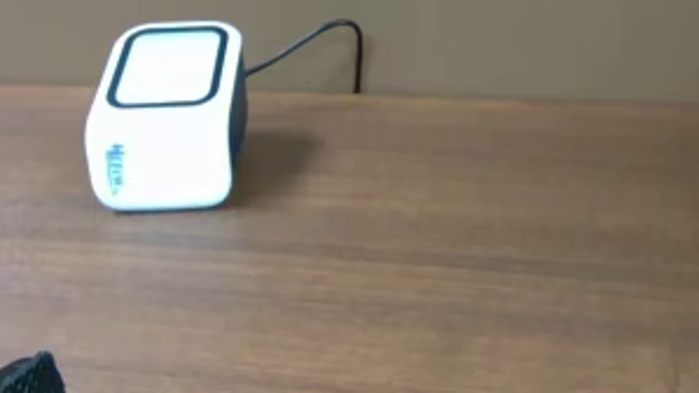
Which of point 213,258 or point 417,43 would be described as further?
point 417,43

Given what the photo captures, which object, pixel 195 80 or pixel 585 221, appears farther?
pixel 195 80

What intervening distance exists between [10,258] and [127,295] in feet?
0.296

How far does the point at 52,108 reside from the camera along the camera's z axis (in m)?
0.661

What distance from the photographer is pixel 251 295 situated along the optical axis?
0.423 metres

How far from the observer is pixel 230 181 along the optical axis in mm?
491

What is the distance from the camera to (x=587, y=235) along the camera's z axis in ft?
1.453

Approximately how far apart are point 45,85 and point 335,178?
13.24 inches

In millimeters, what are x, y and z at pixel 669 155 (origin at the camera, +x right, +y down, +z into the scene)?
(226, -28, 513)

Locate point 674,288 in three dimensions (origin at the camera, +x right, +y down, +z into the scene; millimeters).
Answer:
(174, 49, 395)

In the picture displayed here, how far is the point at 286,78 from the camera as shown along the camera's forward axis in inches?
25.77

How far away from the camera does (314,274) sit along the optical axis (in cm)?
43.2

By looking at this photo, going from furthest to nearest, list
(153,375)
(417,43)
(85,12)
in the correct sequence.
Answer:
(85,12), (417,43), (153,375)

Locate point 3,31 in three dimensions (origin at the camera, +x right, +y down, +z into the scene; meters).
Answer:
(-0.304, -0.147, 0.692)

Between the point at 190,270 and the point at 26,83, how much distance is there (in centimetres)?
36.6

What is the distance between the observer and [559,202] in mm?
475

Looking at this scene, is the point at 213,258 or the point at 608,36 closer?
the point at 213,258

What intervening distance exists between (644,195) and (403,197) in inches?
6.13

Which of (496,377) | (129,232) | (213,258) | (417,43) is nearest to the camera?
(496,377)

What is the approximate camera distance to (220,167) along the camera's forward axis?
1.593ft

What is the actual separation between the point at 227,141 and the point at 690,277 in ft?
0.929

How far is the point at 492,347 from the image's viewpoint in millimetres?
372

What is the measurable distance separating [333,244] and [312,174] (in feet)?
0.279
